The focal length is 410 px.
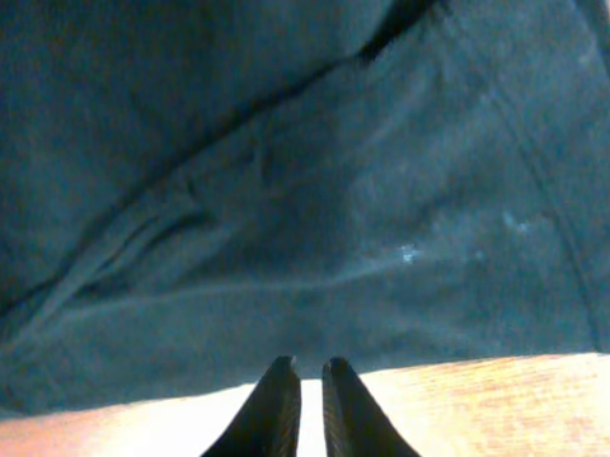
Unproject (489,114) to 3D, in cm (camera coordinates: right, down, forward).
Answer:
(5.4, -3.3, 11.9)

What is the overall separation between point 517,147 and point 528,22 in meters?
0.03

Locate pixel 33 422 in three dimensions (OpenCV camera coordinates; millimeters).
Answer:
(-195, 139, 296)

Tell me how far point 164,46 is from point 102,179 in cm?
7.0

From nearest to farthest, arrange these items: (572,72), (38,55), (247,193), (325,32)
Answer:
1. (572,72)
2. (325,32)
3. (247,193)
4. (38,55)

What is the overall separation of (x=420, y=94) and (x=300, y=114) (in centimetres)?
4.0

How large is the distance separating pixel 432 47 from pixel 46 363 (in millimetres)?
283

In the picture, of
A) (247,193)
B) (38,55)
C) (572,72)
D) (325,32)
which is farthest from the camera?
(38,55)

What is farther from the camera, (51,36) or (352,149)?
(51,36)

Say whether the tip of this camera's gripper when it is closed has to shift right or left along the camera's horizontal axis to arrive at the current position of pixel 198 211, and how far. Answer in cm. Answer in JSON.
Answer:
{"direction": "left", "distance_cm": 4.3}

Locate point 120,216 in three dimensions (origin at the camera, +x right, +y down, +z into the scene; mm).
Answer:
(-85, -6, 191)

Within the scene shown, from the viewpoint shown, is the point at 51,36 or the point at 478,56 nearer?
the point at 478,56

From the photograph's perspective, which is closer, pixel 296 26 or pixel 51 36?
pixel 296 26

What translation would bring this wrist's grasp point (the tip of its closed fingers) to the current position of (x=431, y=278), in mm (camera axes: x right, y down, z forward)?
(43, -17, 47)

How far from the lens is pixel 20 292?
244 millimetres

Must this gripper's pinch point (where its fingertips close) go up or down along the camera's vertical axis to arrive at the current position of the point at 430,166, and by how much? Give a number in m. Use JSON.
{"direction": "up", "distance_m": 0.054}

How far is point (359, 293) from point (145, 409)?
158mm

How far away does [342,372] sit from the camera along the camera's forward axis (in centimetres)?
8.2

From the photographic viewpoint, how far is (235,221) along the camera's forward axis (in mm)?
162

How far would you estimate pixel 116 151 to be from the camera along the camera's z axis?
7.05 inches

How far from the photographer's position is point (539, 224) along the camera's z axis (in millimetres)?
123

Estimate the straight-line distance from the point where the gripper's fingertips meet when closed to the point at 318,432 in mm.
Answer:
110

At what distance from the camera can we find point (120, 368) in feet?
0.76

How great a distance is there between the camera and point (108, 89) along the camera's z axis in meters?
0.17

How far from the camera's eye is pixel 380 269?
14.9cm

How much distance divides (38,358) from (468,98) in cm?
28.7

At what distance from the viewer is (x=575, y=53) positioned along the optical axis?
0.11m
